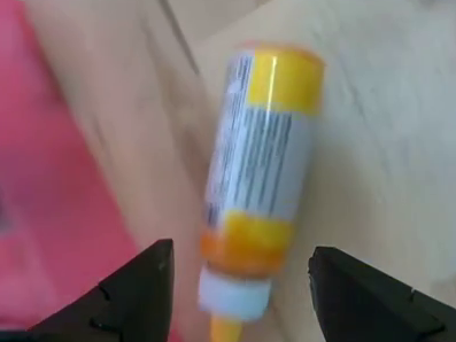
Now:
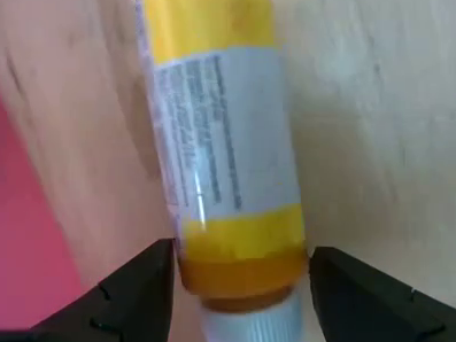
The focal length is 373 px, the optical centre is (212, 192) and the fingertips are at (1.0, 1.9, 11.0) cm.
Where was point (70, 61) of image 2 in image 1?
[140, 116]
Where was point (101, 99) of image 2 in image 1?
[161, 142]
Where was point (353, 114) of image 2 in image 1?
[347, 144]
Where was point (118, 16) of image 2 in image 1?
[173, 87]
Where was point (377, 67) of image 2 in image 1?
[361, 108]
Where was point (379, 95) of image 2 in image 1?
[364, 128]
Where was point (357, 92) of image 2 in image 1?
[348, 128]
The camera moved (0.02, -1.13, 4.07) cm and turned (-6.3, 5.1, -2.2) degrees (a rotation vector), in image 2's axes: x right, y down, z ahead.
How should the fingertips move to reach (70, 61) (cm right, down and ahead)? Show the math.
Match in image 1: (140, 116)
Lens distortion: small
Corrected for the turn = (140, 116) rotated by (6.3, -5.1, 2.2) degrees = (106, 66)
Shift in x = 106 − 70 = 36 px
Pixels from centre = 106 − 212 = -106 px
Depth = (focal length × move right − pixels from centre × move ahead) ÷ shift = (373 × 0.02 − (-106) × 4.07) ÷ 36 = (7.46 − (-431.42)) ÷ 36 = 438.88 ÷ 36 = 12.2 cm
Right of the camera = (x − centre x) × depth ÷ focal length = (70 − 212) × 12.2 ÷ 373 = -4.6 cm
Down from the camera = (y − centre y) × depth ÷ focal length = (61 − 192) × 12.2 ÷ 373 = -4.3 cm
Offset = (right, down, depth) − fingertips = (-4.6, -4.3, 12.2) − (1.0, 1.9, 11.0) = (-5.6, -6.2, 1.2) cm
If I closed now, would that point be between the fingertips? no
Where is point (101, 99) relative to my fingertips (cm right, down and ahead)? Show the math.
Match in image 1: (161, 142)
Lens distortion: small
Corrected for the turn = (161, 142) rotated by (6.3, -5.1, 2.2) degrees = (128, 96)
Shift in x = 128 − 101 = 27 px
Pixels from centre = 128 − 212 = -84 px
Depth = (focal length × move right − pixels from centre × move ahead) ÷ shift = (373 × 0.02 − (-84) × 4.07) ÷ 27 = (7.46 − (-341.88)) ÷ 27 = 349.34 ÷ 27 = 12.9 cm
Right of the camera = (x − centre x) × depth ÷ focal length = (101 − 212) × 12.9 ÷ 373 = -3.8 cm
Down from the camera = (y − centre y) × depth ÷ focal length = (99 − 192) × 12.9 ÷ 373 = -3.2 cm
Offset = (right, down, depth) − fingertips = (-3.8, -3.2, 12.9) − (1.0, 1.9, 11.0) = (-4.8, -5.1, 1.9) cm
If I closed now, would that point be between the fingertips? no
